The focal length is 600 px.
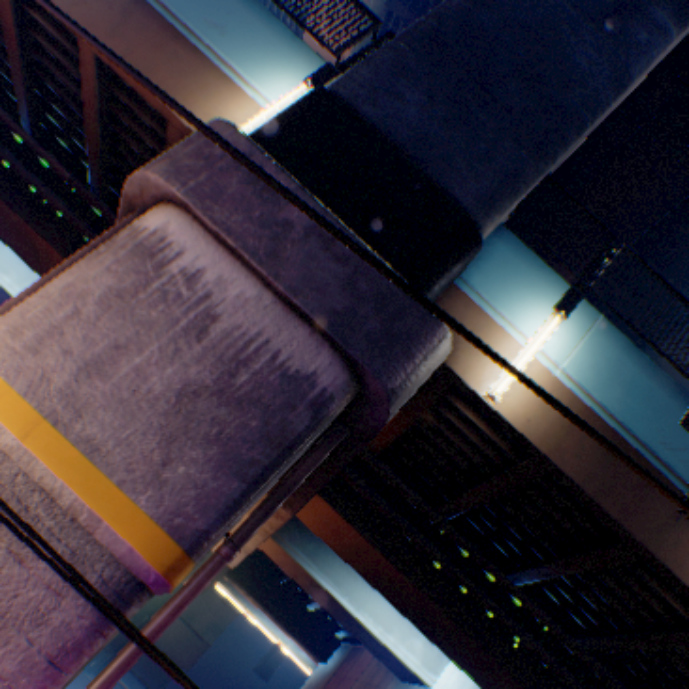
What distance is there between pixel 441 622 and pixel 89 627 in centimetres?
739

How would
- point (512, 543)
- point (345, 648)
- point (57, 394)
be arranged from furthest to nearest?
point (345, 648) > point (512, 543) > point (57, 394)

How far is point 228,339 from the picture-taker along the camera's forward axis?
6.80 meters

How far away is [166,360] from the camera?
21.3 ft

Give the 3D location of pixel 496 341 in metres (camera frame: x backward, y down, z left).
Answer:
(-8.77, 0.03, -2.14)

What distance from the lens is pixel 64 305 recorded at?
6.46 metres

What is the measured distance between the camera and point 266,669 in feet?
209

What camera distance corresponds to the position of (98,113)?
10.1 m

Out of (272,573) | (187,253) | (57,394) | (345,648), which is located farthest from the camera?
(272,573)

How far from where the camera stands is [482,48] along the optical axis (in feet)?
33.4

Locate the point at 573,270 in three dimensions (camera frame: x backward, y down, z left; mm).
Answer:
(-9469, -1022, -3403)

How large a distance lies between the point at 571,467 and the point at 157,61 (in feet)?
26.7

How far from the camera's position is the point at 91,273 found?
6.73 meters

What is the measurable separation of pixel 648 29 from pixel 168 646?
4420 cm

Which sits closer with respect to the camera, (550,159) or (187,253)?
(187,253)

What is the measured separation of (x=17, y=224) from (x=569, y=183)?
17909 mm

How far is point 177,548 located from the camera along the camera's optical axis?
225 inches

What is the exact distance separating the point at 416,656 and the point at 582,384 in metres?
9.84

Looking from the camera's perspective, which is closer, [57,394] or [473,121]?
[57,394]

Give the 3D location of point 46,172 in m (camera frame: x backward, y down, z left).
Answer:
(-11.88, -3.16, 5.68)

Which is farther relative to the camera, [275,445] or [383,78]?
[383,78]

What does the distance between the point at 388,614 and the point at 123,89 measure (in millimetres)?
13063

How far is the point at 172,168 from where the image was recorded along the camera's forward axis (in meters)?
7.51
